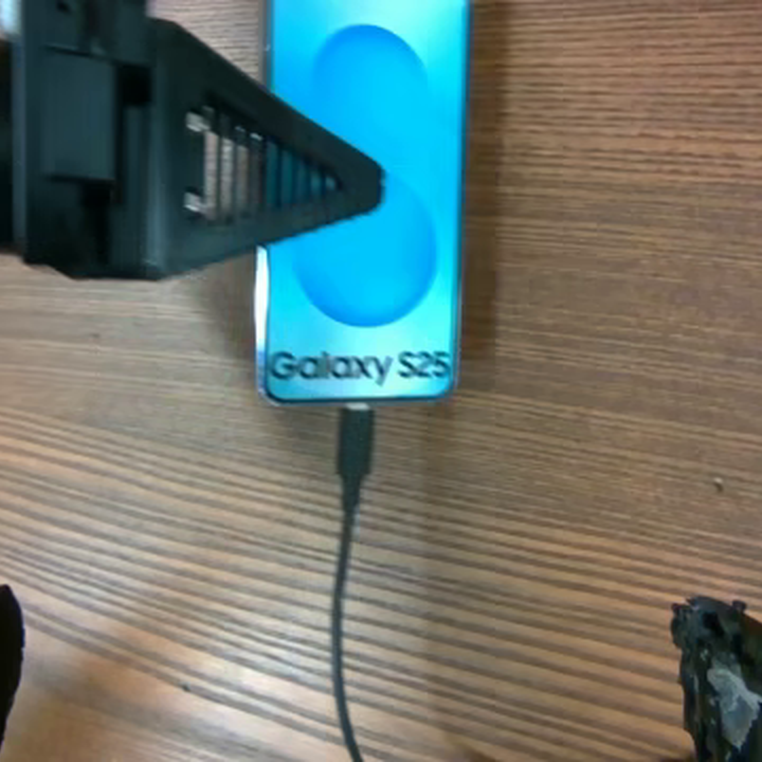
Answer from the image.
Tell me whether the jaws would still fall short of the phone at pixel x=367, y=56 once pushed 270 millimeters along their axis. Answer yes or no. no
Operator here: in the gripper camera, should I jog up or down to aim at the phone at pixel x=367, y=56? up
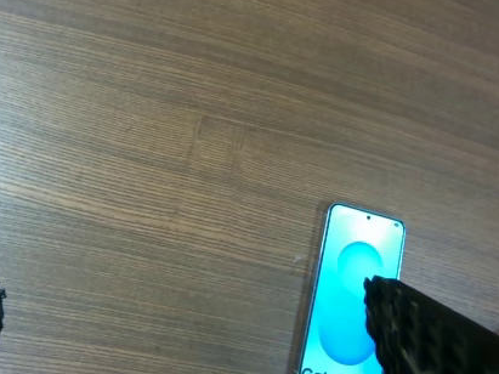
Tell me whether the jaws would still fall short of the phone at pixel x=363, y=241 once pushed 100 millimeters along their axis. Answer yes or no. yes
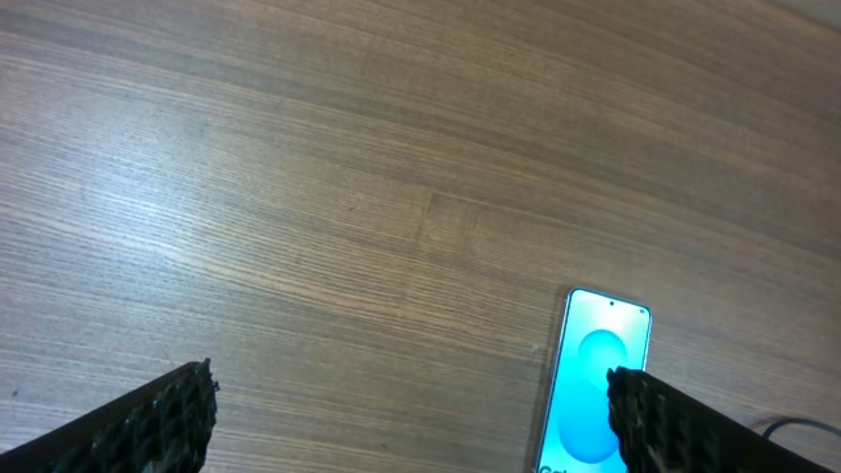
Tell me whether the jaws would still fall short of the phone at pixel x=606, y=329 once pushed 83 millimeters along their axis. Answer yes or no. yes
